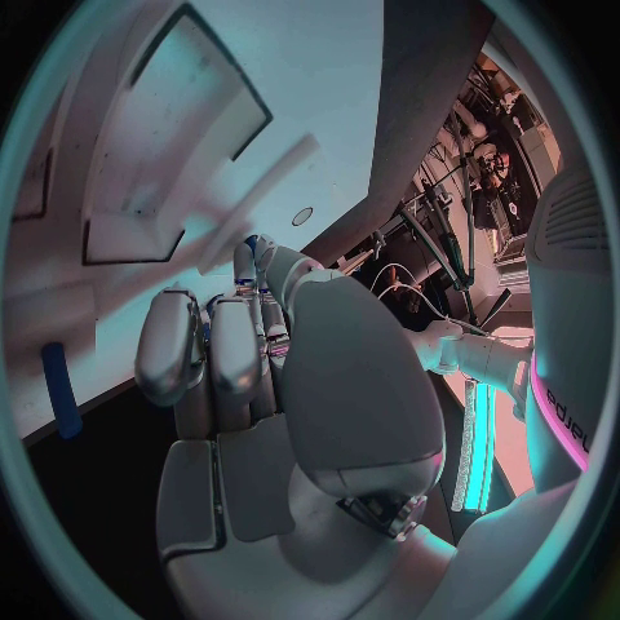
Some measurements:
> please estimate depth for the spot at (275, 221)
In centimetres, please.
13.4 centimetres.
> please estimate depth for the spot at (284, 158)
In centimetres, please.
8.7 centimetres.
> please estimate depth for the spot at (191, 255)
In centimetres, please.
10.4 centimetres.
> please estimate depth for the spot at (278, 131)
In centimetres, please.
6.9 centimetres.
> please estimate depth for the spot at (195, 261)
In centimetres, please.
11.2 centimetres.
